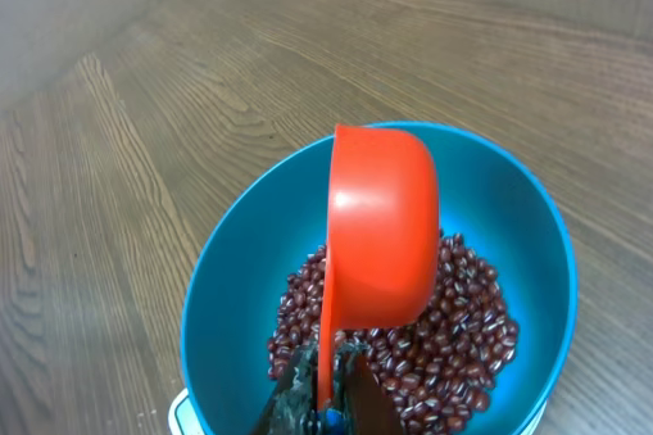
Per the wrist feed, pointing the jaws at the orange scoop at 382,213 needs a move up.
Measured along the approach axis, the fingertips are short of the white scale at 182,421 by 11 cm.
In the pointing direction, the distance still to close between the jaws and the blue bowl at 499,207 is 11 cm.
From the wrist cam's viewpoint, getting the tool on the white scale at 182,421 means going down.
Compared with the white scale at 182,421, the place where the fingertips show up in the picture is higher.
